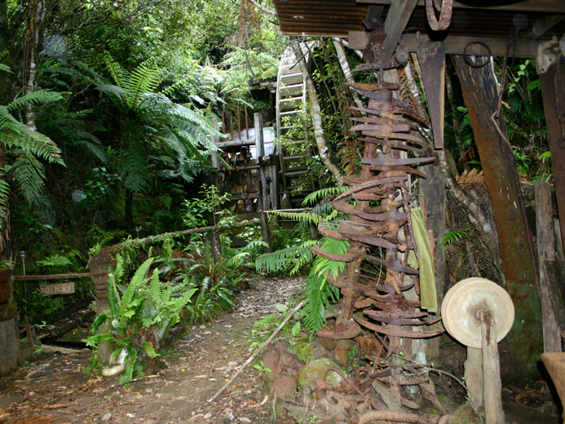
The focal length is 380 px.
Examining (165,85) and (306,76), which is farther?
(165,85)

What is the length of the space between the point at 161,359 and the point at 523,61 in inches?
182

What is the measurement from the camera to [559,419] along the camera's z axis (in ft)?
8.83

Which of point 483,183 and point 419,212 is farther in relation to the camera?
point 483,183

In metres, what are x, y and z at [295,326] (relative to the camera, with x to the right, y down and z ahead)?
(0.12, 1.07, 3.51)

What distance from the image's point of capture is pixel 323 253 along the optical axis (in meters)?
2.65

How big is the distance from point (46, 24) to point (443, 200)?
17.3 ft

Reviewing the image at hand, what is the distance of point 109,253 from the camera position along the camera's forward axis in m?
3.88

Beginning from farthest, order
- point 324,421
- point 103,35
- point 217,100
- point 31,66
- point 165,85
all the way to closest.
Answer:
1. point 217,100
2. point 165,85
3. point 103,35
4. point 31,66
5. point 324,421

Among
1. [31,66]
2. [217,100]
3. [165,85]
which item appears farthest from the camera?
[217,100]

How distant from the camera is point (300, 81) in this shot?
426 inches

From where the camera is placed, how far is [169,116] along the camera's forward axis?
6.44 meters

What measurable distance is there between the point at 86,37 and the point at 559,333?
7747 mm

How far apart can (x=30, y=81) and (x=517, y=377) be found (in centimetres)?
555

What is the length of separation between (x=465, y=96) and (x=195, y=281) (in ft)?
13.3

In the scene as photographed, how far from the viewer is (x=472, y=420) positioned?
2506 mm

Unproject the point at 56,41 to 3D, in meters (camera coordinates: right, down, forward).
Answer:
(-3.72, -2.80, 6.07)

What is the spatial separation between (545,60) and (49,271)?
605 cm

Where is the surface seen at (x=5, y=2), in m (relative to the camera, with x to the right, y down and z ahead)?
(-3.23, -2.44, 4.28)

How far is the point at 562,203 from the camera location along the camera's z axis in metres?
2.96

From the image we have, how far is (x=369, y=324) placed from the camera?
267 centimetres

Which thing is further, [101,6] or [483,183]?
[101,6]

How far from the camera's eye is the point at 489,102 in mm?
3165
